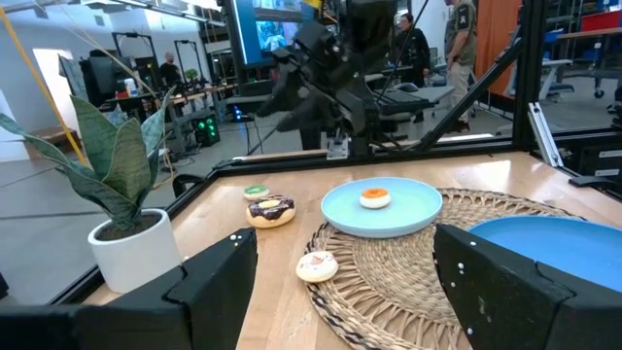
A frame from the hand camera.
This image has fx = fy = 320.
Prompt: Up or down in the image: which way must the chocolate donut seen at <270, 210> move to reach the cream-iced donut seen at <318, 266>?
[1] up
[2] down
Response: [2] down

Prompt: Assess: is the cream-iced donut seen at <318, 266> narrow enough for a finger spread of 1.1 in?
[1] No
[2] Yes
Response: [1] No

